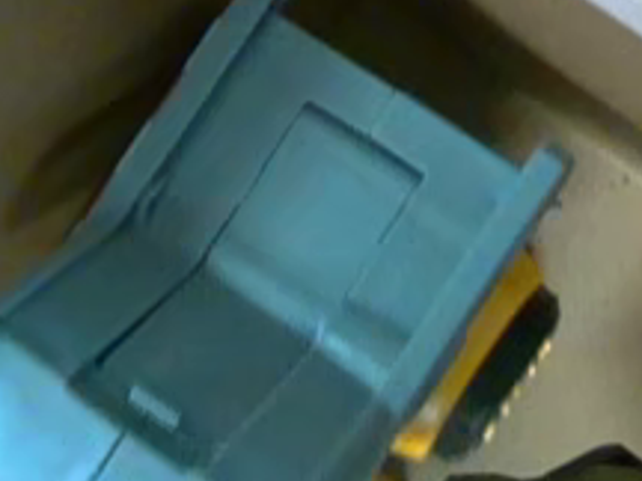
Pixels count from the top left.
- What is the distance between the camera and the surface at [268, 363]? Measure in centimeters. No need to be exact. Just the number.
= 12
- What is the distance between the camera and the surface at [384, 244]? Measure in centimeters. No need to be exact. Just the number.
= 12
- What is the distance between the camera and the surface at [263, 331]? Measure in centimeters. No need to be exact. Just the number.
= 12
